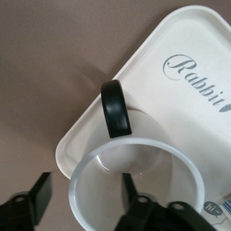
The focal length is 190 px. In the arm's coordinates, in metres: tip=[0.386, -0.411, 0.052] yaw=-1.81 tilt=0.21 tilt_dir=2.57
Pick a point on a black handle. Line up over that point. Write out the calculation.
Black handle: pixel (115, 108)
Going straight down, the gripper lands at: (86, 187)
Offset right in the picture ≈ 0.026 m
Offset up in the picture ≈ 0.075 m
Picture right, in the arm's axes = (cos(yaw), sin(yaw)) = (cos(-1.81), sin(-1.81)) = (-0.237, -0.972)
Picture up, in the arm's axes = (-sin(yaw), cos(yaw)) = (0.972, -0.237)
Move = offset right × picture right + offset up × picture up = 0.026 × (-0.237, -0.972) + 0.075 × (0.972, -0.237) = (0.067, -0.043) m
New position = tip + move = (0.386, -0.411) + (0.067, -0.043) = (0.453, -0.454) m
Length of the move = √(0.067² + (-0.043)²) = 0.080 m
Lined up before the move (within 0.02 m)? 0.080 ≥ 0.02, so no
